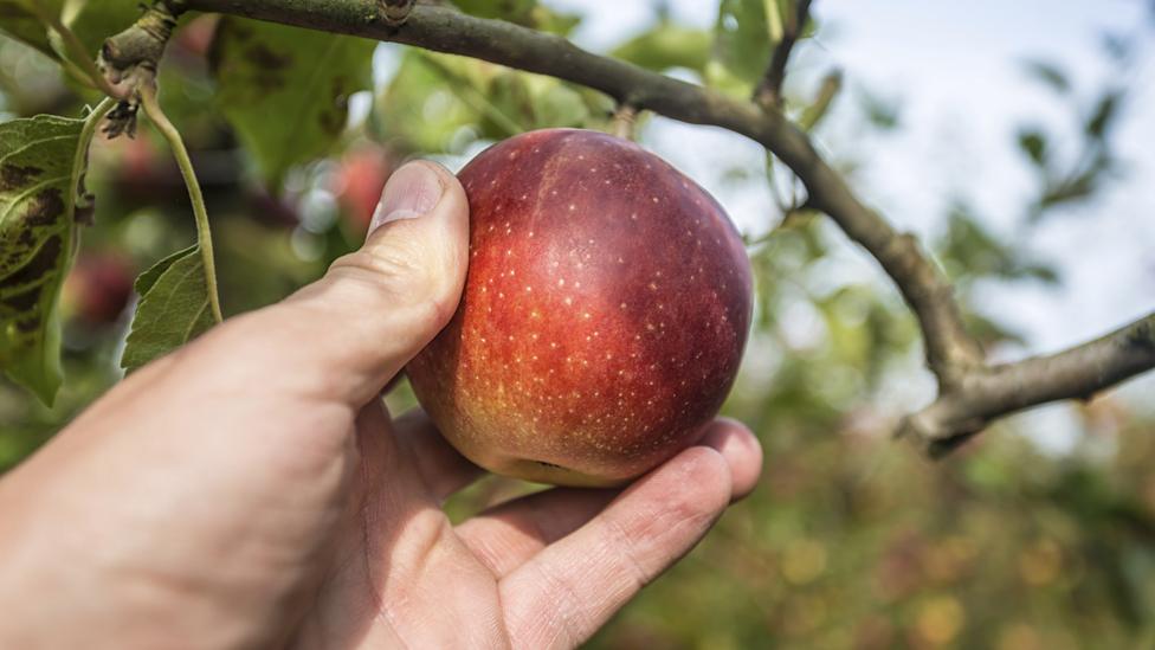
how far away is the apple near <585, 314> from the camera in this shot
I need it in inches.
around 9.9 inches

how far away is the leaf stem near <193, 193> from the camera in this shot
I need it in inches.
around 9.7 inches

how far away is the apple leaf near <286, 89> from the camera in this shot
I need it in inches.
around 12.3 inches

